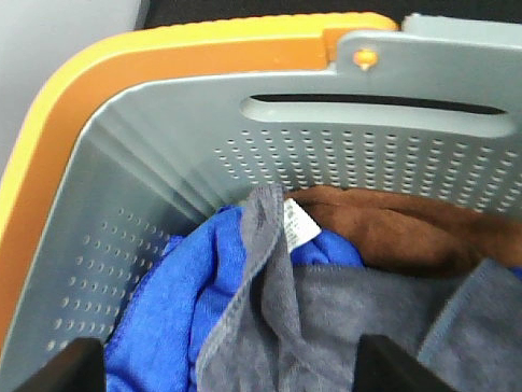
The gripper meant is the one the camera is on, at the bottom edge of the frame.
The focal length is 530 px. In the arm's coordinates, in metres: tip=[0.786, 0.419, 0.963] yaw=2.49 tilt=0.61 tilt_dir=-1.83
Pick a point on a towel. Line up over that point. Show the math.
Towel: at (315, 355)
Where the gripper would land: (292, 357)
Error right in the image ≈ 0.011 m
Error up in the image ≈ 0.001 m
Image right, in the arm's axes = (cos(yaw), sin(yaw)) = (cos(2.49), sin(2.49)) = (-0.795, 0.606)
Image up, in the arm's axes = (-sin(yaw), cos(yaw)) = (-0.606, -0.795)
Move = error right · image right + error up · image up = 0.011 · (-0.795, 0.606) + 0.001 · (-0.606, -0.795) = (-0.009, 0.006) m
New position = tip + move = (0.786, 0.419) + (-0.009, 0.006) = (0.777, 0.425) m
Length of the move = √((-0.009)² + 0.006²) = 0.011 m
Already lined up (within 0.02 m)? 0.011 < 0.02, so yes
